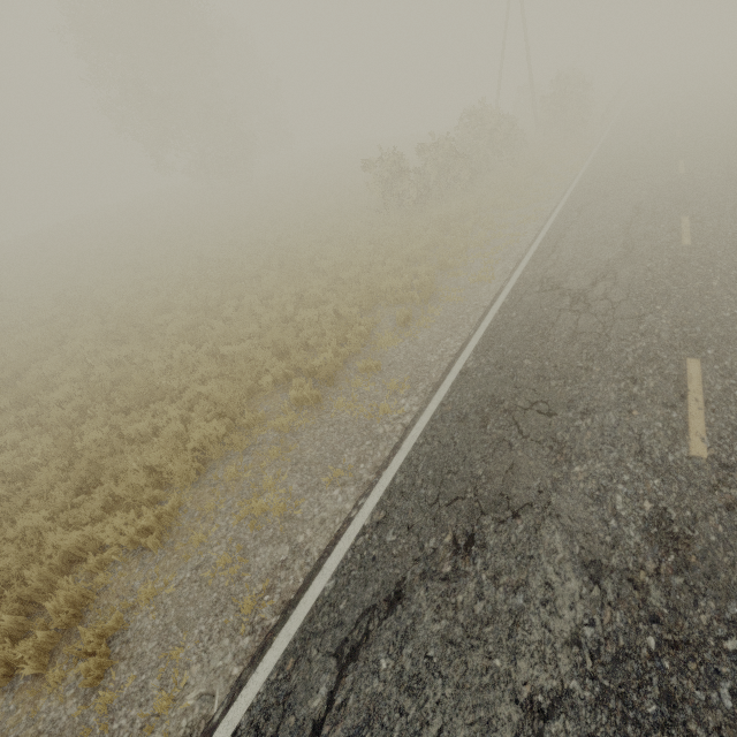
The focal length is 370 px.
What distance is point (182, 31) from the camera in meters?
25.5

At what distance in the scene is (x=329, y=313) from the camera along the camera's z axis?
413 inches

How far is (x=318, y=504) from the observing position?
5570mm

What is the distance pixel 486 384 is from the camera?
6727 millimetres

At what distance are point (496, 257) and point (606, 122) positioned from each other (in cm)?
2528

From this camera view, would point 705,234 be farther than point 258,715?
Yes

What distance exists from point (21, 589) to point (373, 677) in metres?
5.03

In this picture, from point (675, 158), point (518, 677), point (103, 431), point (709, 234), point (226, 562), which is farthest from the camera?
point (675, 158)

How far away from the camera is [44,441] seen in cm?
778

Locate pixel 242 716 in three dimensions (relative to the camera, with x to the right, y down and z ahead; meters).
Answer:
(-1.23, 3.41, 3.60)

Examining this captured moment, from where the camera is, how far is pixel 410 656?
368 cm

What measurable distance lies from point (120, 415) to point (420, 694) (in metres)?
8.08

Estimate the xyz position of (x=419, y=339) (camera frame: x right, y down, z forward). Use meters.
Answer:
(1.21, -0.69, 8.71)

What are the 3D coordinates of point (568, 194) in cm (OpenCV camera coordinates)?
(812, -709, 1498)

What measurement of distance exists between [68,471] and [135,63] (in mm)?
30810

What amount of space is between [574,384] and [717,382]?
6.48ft

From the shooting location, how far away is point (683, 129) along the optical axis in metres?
19.9

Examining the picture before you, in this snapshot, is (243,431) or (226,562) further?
(243,431)

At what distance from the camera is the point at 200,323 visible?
11664 mm

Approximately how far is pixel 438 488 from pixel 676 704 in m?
2.85

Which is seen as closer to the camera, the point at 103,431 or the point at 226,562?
the point at 226,562

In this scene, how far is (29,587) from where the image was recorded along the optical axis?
5.10 metres

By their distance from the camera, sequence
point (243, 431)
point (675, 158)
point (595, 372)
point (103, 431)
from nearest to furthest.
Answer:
point (595, 372) → point (243, 431) → point (103, 431) → point (675, 158)
